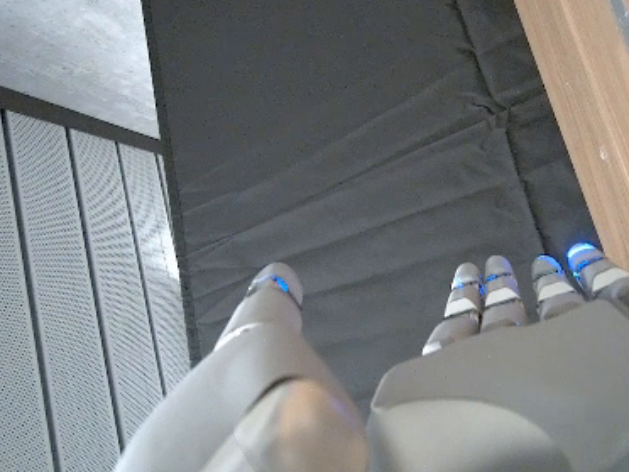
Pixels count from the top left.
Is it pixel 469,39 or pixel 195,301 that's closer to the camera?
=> pixel 469,39
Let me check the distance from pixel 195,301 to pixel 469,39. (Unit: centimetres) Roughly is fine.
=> 77 centimeters
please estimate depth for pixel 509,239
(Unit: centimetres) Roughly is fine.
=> 57 centimeters
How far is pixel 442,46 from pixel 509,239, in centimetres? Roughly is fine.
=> 35 centimeters
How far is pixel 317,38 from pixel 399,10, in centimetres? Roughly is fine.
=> 19 centimeters
